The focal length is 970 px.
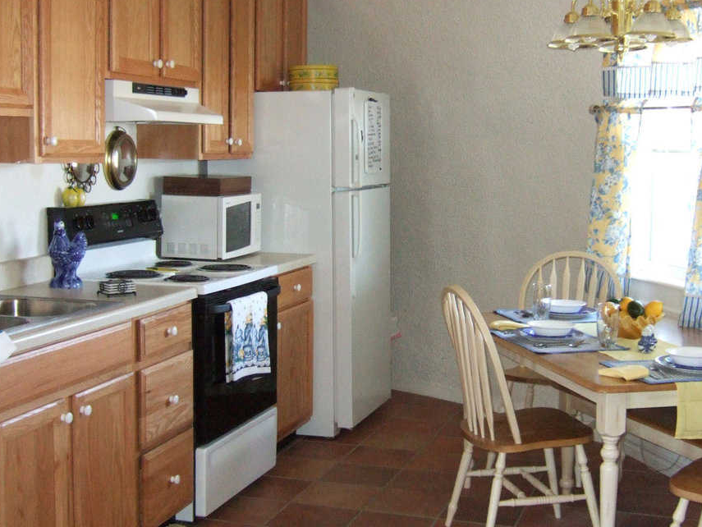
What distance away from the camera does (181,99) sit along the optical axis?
3.89 meters

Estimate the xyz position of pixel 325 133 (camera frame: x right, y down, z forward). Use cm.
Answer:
(-12, -59, 442)

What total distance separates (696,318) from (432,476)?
1.25 meters

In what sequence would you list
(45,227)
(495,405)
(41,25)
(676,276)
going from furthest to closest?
1. (495,405)
2. (676,276)
3. (45,227)
4. (41,25)

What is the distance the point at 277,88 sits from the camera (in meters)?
4.73

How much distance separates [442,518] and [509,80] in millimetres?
2255

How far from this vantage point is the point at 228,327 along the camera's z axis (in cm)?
366

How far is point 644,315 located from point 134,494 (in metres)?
1.85

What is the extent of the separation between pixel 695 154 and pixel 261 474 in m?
2.22

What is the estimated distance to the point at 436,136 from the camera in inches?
201

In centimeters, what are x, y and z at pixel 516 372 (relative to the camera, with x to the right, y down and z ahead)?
(68, 45, 399)

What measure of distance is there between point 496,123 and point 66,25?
7.81ft

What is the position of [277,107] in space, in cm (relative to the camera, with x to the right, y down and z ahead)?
(-34, -72, 448)

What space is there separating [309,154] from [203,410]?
1.42 meters

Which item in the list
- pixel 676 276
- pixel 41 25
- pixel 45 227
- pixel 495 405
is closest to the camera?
pixel 41 25

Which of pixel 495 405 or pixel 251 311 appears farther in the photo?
pixel 495 405

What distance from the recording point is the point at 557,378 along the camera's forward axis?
3.14 metres

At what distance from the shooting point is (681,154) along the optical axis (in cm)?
423

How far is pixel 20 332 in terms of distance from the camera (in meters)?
2.59

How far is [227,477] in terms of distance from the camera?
12.1ft

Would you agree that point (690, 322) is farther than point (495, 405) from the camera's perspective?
No

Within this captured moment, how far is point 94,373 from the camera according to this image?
292 centimetres
